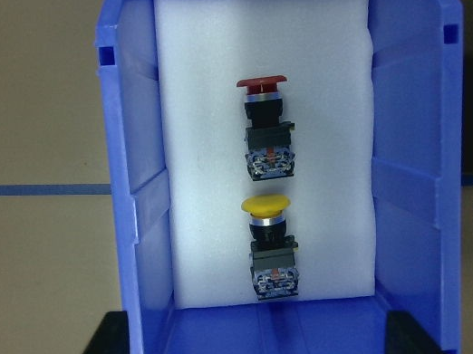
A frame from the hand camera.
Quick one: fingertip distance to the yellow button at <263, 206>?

171 mm

